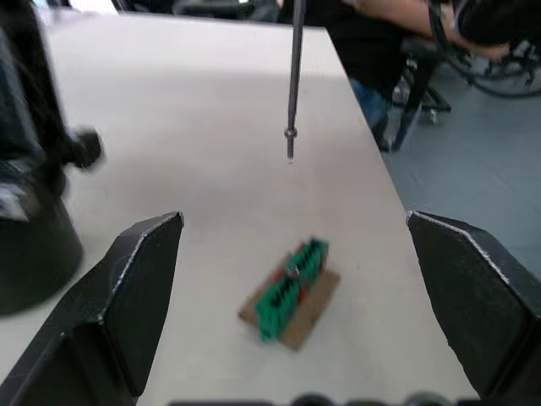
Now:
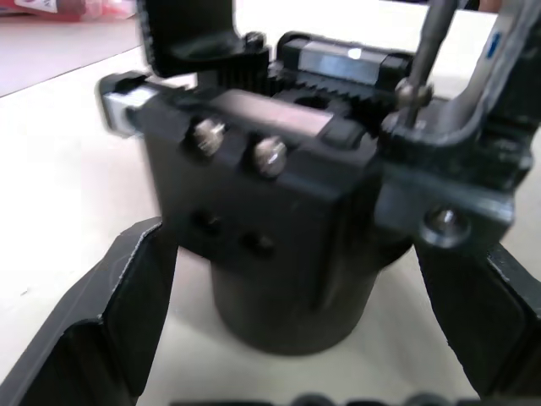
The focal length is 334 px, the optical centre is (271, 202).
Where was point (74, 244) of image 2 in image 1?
out of view
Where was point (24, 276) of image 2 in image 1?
out of view
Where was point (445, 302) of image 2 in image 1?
on the gripper
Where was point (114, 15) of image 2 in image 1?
out of view
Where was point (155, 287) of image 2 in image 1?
on the gripper
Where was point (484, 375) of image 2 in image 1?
on the gripper
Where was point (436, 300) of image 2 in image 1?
on the gripper
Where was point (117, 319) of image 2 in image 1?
on the gripper
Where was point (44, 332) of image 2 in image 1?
on the gripper
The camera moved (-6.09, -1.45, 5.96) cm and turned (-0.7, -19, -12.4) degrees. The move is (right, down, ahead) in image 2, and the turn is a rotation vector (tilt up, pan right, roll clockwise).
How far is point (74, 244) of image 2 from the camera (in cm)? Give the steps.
Match in image 1: out of view, so can't triangulate
Estimated depth ≈ 11.2 cm
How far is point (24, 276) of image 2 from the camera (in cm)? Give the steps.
Match in image 1: out of view, so can't triangulate
Estimated depth ≈ 10.2 cm
